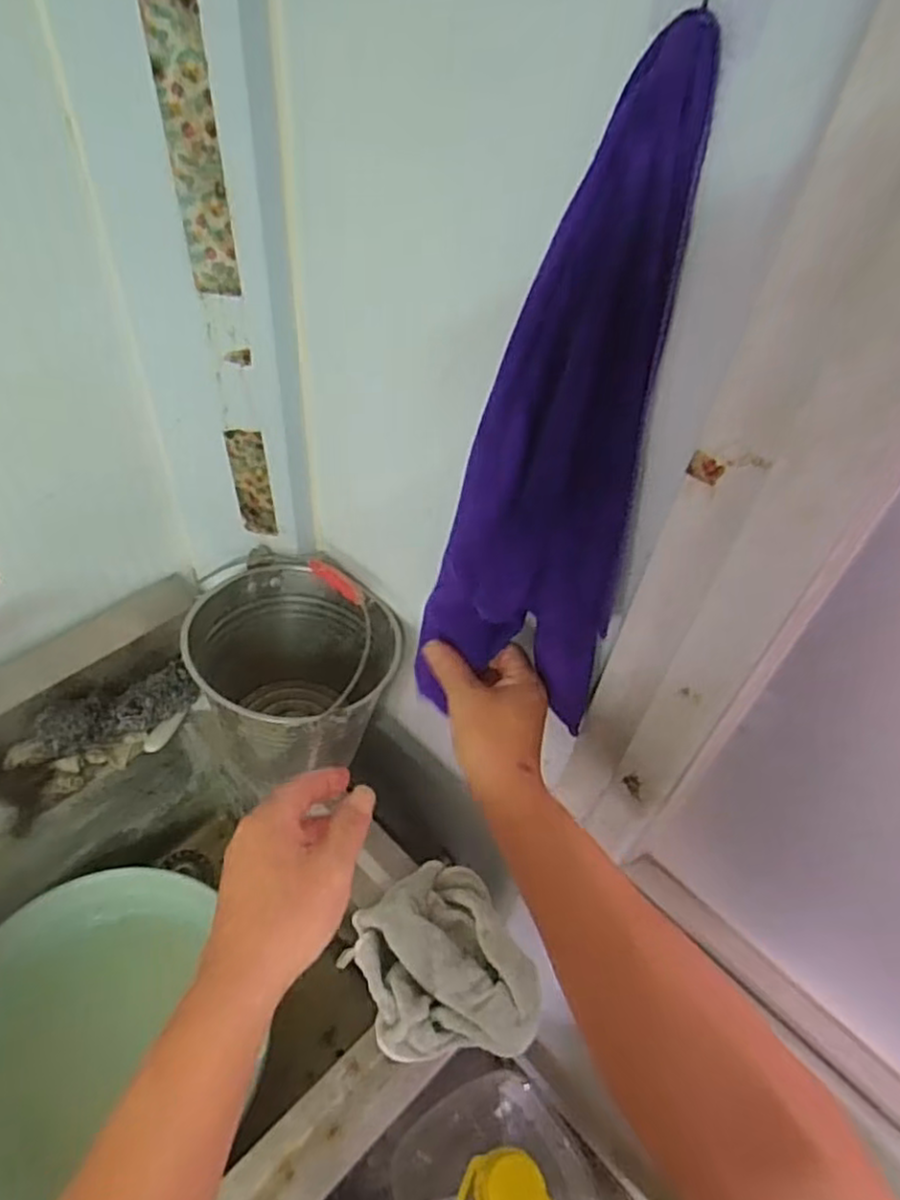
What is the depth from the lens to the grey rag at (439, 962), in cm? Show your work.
Edge pixels: (336, 963), (532, 962)
True size across the line of sight ≈ 18.9 cm
Size in pixels = √((532 − 336)² + (963 − 962)²) = 196 px
Focal length ≈ 710 px
Distance from the camera = focal length × true size / size in pixels = 710 × 18.9 / 196 = 68.5 cm
